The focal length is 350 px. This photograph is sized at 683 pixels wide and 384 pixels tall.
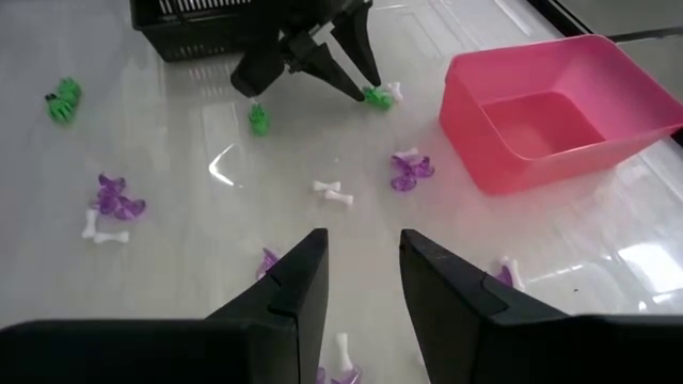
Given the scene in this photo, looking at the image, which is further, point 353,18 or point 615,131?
point 615,131

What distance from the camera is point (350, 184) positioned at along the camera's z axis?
0.316 metres

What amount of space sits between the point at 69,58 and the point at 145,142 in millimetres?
166

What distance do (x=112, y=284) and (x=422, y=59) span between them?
387mm

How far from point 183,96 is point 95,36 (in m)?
0.156

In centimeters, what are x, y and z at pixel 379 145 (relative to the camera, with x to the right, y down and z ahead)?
(3.9, -4.3, 34.2)

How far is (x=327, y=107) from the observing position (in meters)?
0.365

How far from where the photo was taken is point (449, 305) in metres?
0.072

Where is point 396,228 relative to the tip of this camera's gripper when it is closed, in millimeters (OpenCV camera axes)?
(37, 15, 186)

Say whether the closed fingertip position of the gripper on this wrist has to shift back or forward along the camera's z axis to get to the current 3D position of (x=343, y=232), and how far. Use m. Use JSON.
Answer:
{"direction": "forward", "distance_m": 0.181}

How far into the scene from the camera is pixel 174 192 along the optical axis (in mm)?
300

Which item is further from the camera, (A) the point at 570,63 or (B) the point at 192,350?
(A) the point at 570,63

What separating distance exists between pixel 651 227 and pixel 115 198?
472 millimetres

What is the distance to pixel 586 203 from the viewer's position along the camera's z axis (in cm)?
32.2

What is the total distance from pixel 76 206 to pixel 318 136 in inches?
8.54

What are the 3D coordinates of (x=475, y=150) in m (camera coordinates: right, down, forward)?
(0.121, -0.035, 0.310)

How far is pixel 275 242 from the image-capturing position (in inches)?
11.08

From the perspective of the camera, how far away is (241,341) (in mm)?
34

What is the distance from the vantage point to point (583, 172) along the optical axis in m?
0.327

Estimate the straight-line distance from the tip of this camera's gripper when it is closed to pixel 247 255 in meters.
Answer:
0.188

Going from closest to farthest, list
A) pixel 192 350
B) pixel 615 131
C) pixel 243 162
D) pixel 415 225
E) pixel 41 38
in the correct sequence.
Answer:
pixel 192 350 → pixel 415 225 → pixel 243 162 → pixel 615 131 → pixel 41 38

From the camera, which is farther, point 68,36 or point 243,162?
point 68,36

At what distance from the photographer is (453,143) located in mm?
345

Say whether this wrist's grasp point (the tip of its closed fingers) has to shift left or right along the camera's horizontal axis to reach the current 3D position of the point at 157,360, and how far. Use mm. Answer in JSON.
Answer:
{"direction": "left", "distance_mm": 29}

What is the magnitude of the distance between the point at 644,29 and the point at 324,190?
9.190 ft

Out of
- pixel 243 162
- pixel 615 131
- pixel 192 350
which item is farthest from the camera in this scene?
pixel 615 131

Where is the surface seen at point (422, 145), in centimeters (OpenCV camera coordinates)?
(8.1, -4.4, 34.6)
